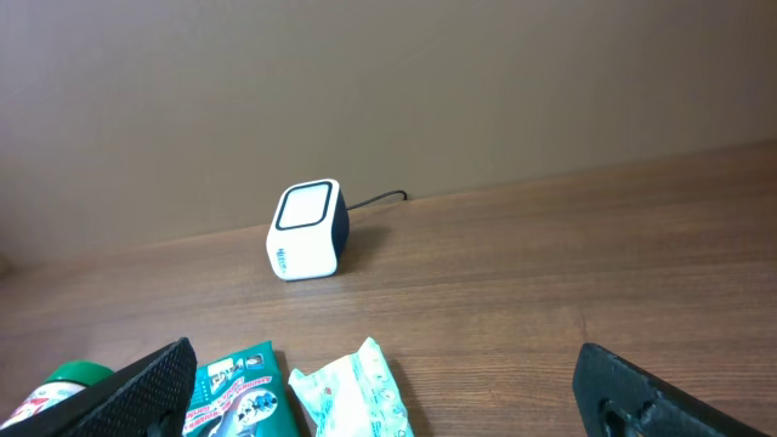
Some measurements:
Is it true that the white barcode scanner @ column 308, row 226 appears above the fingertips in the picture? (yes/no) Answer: yes
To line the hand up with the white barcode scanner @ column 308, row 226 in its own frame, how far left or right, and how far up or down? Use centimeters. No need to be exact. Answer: left 10 centimeters and down 14 centimeters
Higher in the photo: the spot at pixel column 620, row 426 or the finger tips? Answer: the finger tips
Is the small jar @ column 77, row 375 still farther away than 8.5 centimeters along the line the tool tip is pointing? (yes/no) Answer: yes
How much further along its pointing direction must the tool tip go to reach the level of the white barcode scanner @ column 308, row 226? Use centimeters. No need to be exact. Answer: 37 centimeters
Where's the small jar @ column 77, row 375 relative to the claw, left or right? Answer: left
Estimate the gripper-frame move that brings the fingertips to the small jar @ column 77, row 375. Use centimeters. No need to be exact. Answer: left 27 centimeters, down 19 centimeters and forward 18 centimeters
